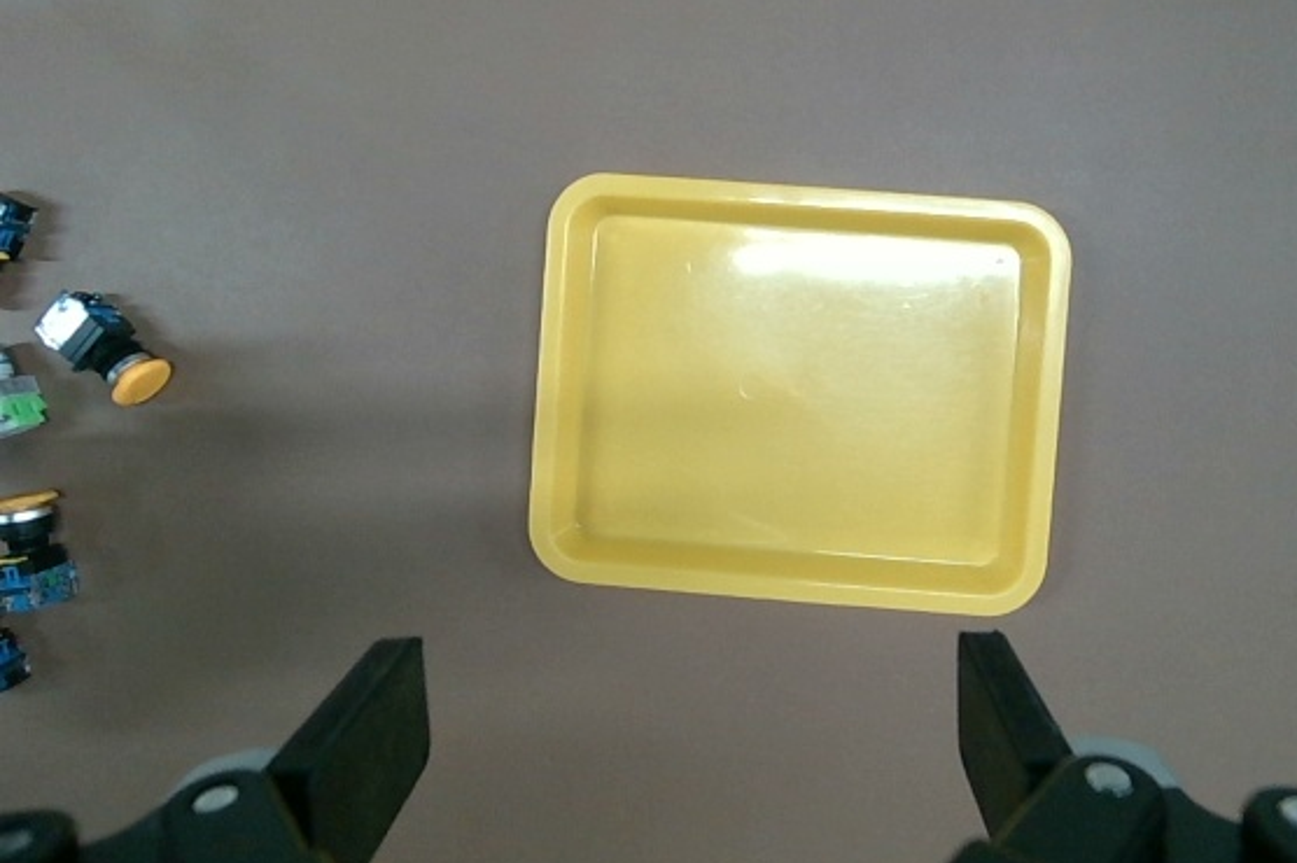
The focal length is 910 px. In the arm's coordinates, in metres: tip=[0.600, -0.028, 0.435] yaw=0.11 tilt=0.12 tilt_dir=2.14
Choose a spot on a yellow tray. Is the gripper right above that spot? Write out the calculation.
Yellow tray: pixel (801, 386)
Going straight down, the gripper lands at: (767, 407)
Error right in the image: about 0.023 m
Error up in the image: about 0.015 m
Image right, in the arm's axes = (cos(yaw), sin(yaw)) = (cos(0.11), sin(0.11)) = (0.994, 0.110)
Image up, in the arm's axes = (-sin(yaw), cos(yaw)) = (-0.110, 0.994)
Move = error right * image right + error up * image up = 0.023 * (0.994, 0.110) + 0.015 * (-0.110, 0.994) = (0.021, 0.017) m
Goal = tip + move = (0.600, -0.028) + (0.021, 0.017) = (0.621, -0.011) m
Length of the move = sqrt(0.021^2 + 0.017^2) = 0.027 m
Lined up (within 0.02 m)? 0.027 >= 0.02, so no
